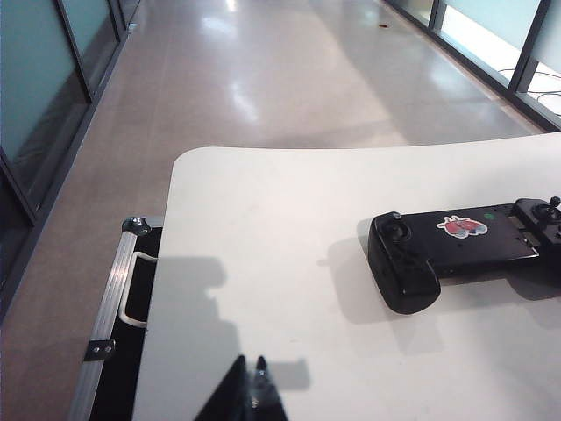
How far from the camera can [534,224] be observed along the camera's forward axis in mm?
417

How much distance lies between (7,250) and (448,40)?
2.887m

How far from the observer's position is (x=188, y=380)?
322 mm

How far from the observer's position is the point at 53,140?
1.665 m

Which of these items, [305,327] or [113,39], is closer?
[305,327]

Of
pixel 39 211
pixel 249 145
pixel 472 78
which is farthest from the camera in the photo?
pixel 472 78

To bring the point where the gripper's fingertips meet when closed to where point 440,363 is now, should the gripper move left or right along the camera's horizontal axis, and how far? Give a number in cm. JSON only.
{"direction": "right", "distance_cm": 13.9}

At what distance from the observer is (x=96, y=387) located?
1.674ft

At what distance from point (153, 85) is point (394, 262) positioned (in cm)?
233.0

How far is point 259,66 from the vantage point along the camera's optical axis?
8.575 feet

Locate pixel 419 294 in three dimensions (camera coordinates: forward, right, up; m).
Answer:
(0.352, 0.116, -0.073)

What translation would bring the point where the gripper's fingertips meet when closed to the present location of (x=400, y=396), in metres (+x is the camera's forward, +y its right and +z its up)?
(0.224, 0.099, -0.109)

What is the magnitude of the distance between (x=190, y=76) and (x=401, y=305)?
2.415 metres

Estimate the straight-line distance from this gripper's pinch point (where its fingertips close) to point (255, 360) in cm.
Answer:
25.9

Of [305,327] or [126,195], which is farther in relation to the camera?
[126,195]

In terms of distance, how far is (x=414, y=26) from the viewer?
10.691 ft

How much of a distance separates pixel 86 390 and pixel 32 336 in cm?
78.8

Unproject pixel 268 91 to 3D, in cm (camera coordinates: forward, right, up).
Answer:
(233.4, -11.3, 70.2)

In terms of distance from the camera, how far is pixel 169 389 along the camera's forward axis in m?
0.316

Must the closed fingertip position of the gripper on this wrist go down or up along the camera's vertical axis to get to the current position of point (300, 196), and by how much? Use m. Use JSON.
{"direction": "up", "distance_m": 0.057}

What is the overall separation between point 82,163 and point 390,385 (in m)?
1.775

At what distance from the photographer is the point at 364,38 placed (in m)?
3.038

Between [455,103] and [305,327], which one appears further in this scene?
[455,103]

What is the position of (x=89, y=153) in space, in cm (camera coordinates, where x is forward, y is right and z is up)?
(182.0, -90.2, 26.6)

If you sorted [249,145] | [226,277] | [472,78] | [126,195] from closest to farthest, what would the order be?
1. [226,277]
2. [126,195]
3. [249,145]
4. [472,78]

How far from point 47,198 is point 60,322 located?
0.571 meters

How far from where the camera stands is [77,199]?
157.6 cm
